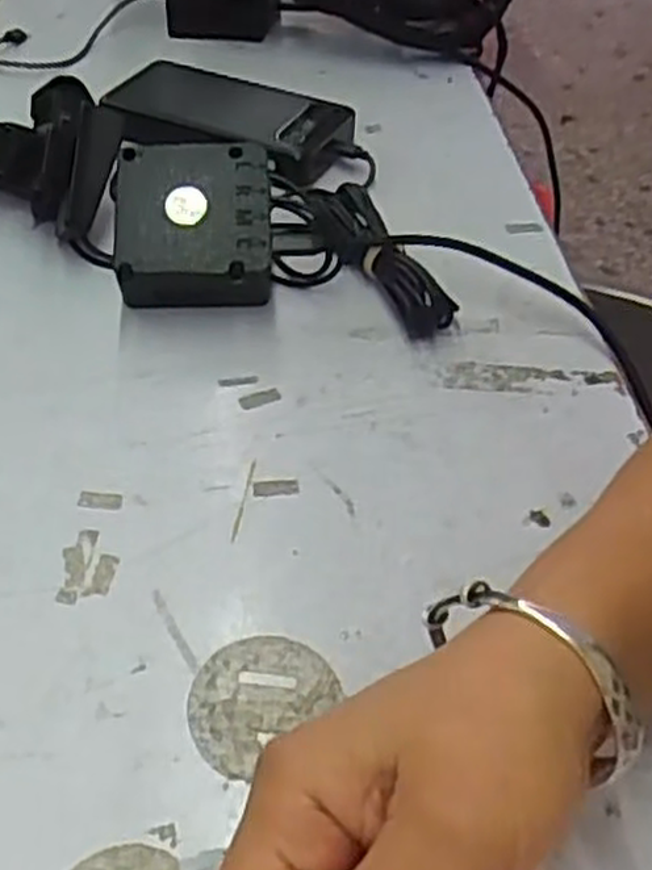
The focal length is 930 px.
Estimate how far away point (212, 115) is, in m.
0.587
